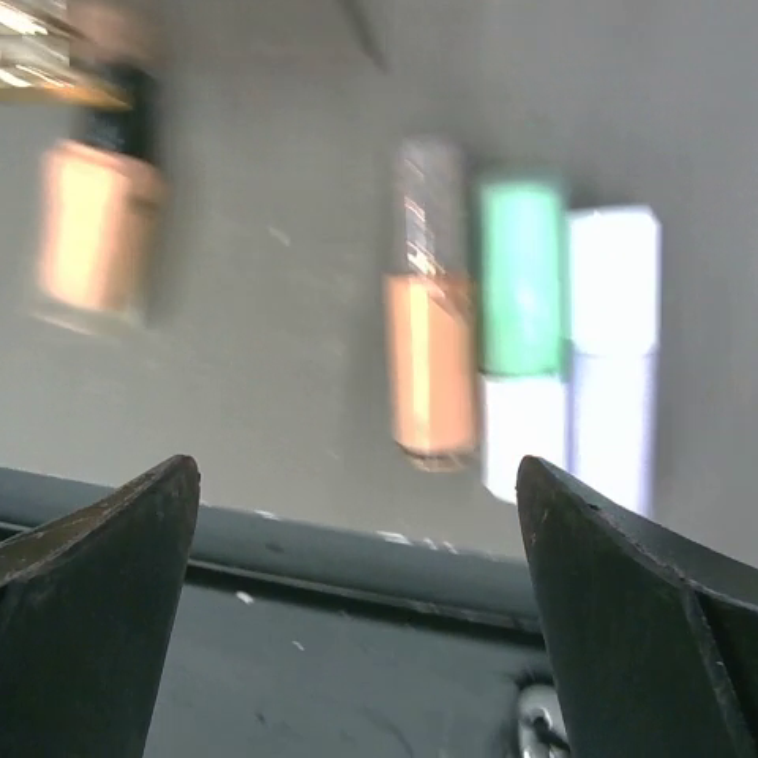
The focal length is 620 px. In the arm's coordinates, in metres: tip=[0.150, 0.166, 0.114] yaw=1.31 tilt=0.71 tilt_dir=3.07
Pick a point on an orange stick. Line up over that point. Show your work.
Orange stick: at (433, 363)
Spot straight below the gripper: (394, 401)
Gap right in the picture ≈ 0.014 m
Gap up in the picture ≈ 0.014 m
Picture right, in the arm's axes = (cos(yaw), sin(yaw)) = (cos(1.31), sin(1.31)) = (0.258, 0.966)
Picture up, in the arm's axes = (-sin(yaw), cos(yaw)) = (-0.966, 0.258)
Move = gap right × picture right + gap up × picture up = 0.014 × (0.258, 0.966) + 0.014 × (-0.966, 0.258) = (-0.010, 0.017) m
New position = tip + move = (0.150, 0.166) + (-0.010, 0.017) = (0.140, 0.183) m
Length of the move = √((-0.010)² + 0.017²) = 0.01972 m
Lined up to begin with (within 0.02 m)? 0.01972 < 0.02, so yes
